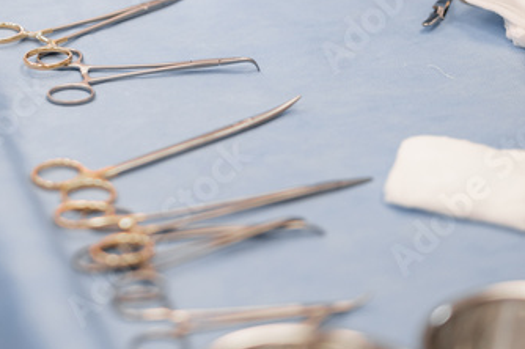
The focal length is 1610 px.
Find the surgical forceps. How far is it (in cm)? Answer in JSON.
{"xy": [142, 159], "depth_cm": 96.2}
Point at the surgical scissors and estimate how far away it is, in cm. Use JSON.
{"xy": [186, 214], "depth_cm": 91.2}
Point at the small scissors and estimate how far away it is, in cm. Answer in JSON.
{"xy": [55, 46], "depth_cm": 108.4}
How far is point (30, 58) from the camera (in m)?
1.06
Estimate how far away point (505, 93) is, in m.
1.04
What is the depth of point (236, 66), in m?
1.07
